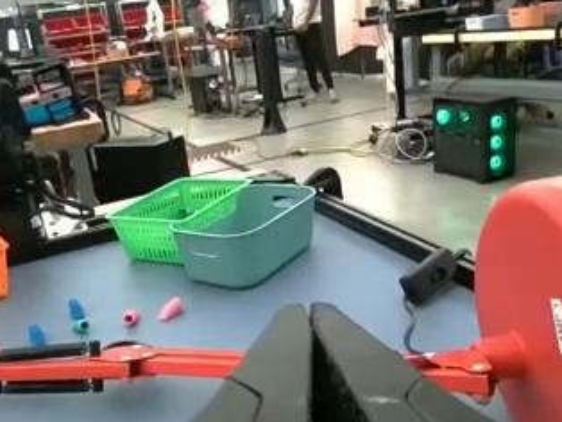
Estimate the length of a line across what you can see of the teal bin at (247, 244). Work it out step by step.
Physical span: about 14.9 cm
Edges: (186, 272), (314, 199)
Span in the image = sqrt((314 - 186)^2 + (272 - 199)^2) = 147 px
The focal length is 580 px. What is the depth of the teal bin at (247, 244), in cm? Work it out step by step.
Distance from the camera = focal length * physical span / span in the image = 580 * 14.9 / 147 = 58.8 cm
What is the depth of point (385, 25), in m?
3.925
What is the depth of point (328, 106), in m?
5.758
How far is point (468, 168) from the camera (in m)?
3.469
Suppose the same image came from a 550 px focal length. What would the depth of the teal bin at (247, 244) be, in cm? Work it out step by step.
Distance from the camera = focal length * physical span / span in the image = 550 * 14.9 / 147 = 55.7 cm
